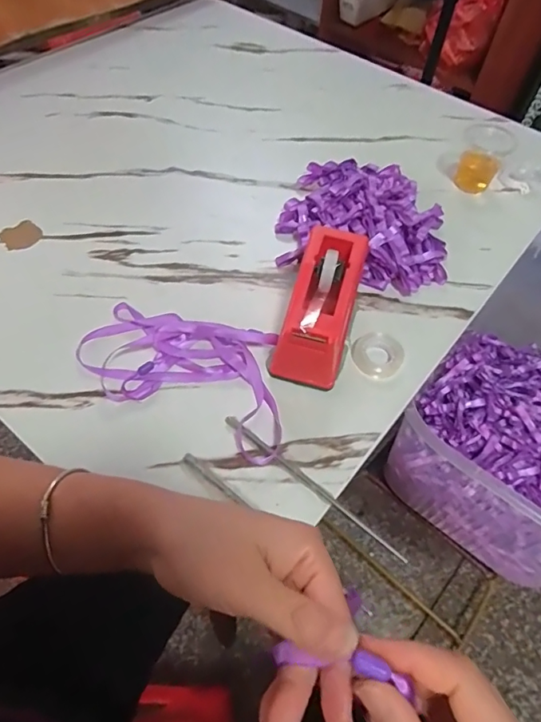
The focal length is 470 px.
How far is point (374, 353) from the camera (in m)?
0.456
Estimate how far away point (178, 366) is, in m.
0.431
